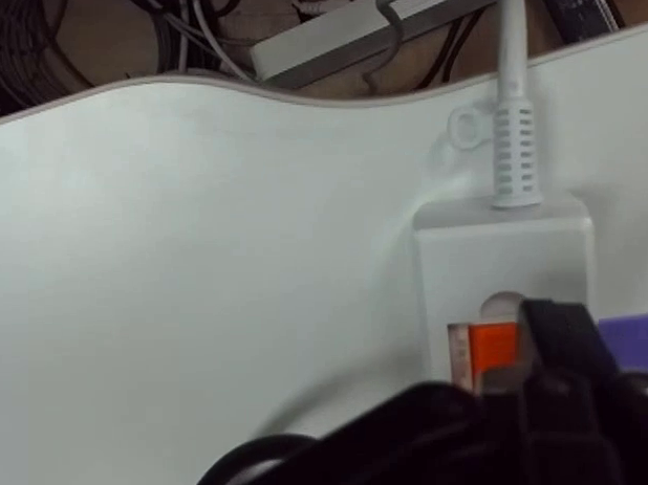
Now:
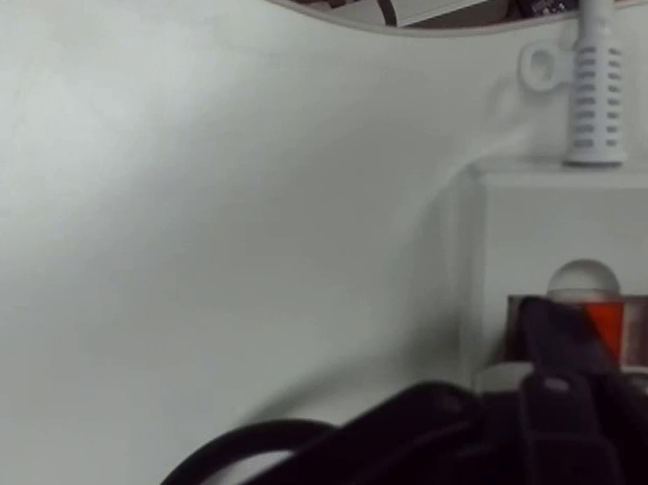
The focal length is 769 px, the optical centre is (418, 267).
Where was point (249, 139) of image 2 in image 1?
[239, 204]
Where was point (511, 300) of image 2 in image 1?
[451, 327]
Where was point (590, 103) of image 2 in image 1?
[507, 157]
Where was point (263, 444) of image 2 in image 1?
[261, 455]
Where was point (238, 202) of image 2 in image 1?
[236, 255]
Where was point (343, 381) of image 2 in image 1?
[338, 391]
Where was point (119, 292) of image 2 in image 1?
[151, 334]
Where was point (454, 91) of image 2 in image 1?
[402, 149]
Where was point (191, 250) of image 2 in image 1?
[203, 297]
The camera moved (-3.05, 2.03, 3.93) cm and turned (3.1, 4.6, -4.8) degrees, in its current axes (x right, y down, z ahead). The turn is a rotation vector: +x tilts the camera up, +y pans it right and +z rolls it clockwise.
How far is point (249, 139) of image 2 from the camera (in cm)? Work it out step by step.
In image 1: (239, 204)
Lens distortion: small
Without the rotation = (239, 204) rotated by (-3.1, -4.6, 4.8) degrees = (178, 227)
Shift in y = 227 - 139 = 88 px
Pixels from centre = 227 - 267 = -40 px
Depth = (focal length * move down - pixels from centre * move ahead) / shift = (769 * 2.03 - (-40) * 3.93) / 88 = (1561.07 - (-157.2)) / 88 = 1718.27 / 88 = 19.5 cm
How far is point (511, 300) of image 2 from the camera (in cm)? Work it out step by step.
In image 1: (451, 327)
Lens distortion: small
Without the rotation = (451, 327) rotated by (-3.1, -4.6, 4.8) degrees = (382, 369)
Shift in x = 382 - 511 = -129 px
Pixels from centre = 382 - 418 = -36 px
Depth = (focal length * move right - pixels from centre * move ahead) / shift = (769 * (-3.05) - (-36) * 3.93) / (-129) = (-2345.45 - (-141.48)) / (-129) = -2203.97 / (-129) = 17.1 cm
